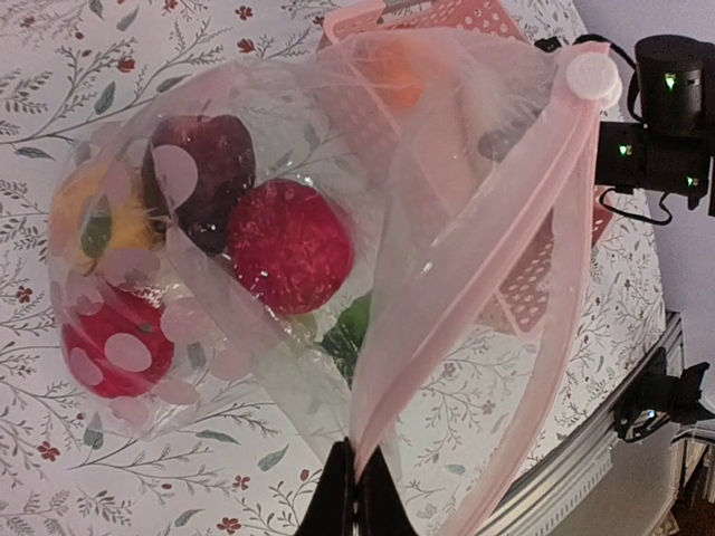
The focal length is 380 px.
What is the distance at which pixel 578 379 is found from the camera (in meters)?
0.43

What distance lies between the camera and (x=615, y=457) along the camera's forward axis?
468mm

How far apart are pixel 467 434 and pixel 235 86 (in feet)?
1.29

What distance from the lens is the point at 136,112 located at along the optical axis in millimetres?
254

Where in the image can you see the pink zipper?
(475, 285)

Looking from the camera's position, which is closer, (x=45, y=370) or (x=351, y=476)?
(x=351, y=476)

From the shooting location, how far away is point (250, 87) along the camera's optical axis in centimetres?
28.8

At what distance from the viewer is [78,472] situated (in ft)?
0.71

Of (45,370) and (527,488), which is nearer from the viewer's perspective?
(45,370)

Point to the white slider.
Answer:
(592, 76)

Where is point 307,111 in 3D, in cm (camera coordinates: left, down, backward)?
(3.8, -12.5, -29.5)

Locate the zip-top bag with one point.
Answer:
(447, 168)

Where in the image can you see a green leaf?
[352,323]

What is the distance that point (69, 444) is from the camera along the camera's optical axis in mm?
218

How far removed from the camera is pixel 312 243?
185 millimetres

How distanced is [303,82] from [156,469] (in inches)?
13.43

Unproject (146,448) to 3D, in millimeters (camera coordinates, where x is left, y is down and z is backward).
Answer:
(161, 144, -243)

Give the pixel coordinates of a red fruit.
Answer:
(288,246)

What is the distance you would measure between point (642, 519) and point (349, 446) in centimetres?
94.6

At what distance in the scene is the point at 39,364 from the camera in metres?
0.21

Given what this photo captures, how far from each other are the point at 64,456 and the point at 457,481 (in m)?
0.37

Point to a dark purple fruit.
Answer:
[207, 168]

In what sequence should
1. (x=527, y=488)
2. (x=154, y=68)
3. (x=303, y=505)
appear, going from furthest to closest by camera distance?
(x=527, y=488)
(x=303, y=505)
(x=154, y=68)
